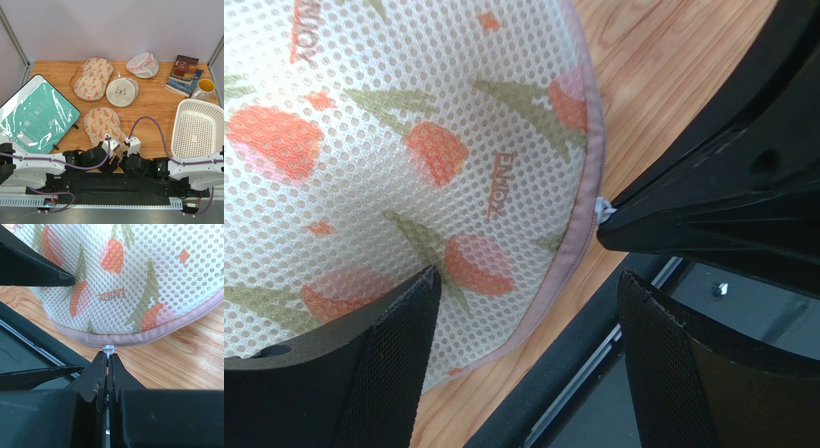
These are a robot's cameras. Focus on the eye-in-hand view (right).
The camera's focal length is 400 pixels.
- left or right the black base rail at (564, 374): right
